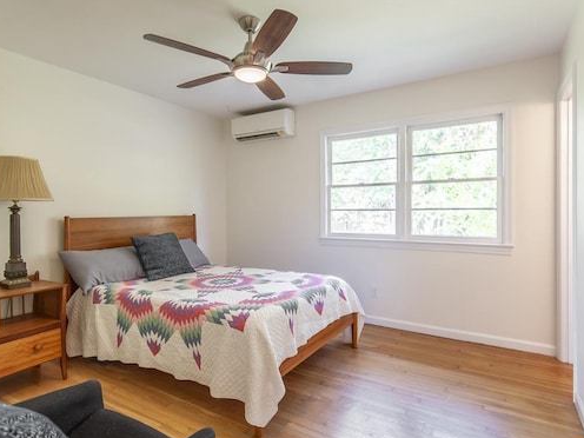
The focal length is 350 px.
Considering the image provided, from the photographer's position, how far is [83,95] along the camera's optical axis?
3270 millimetres

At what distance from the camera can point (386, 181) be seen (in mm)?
3969

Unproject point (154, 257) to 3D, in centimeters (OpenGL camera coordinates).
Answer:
(-132, -37, -330)

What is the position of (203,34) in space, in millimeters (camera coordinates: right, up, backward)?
(-653, 1338, -2578)

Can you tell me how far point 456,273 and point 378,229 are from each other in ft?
2.97

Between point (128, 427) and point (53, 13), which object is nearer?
point (128, 427)

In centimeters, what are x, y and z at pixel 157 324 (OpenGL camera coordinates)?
(-97, -75, -244)

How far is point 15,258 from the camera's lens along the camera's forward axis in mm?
2508

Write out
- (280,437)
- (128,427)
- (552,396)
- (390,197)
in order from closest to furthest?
(128,427) → (280,437) → (552,396) → (390,197)

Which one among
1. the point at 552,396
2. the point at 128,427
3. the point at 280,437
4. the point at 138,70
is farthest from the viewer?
the point at 138,70

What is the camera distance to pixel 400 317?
3.84 metres

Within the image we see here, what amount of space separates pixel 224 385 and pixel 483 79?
3.45m

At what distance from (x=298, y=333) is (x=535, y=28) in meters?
2.78

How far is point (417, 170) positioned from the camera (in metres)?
3.80

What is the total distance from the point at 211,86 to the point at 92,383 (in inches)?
120

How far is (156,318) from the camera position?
246 cm

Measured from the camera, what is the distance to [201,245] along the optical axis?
15.2ft

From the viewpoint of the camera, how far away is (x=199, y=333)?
7.36ft

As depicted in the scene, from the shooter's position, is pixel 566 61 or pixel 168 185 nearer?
pixel 566 61

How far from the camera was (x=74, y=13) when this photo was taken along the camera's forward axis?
2.28m

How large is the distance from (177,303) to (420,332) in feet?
8.47

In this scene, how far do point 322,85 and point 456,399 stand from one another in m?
3.01

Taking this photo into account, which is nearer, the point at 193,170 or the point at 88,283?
the point at 88,283
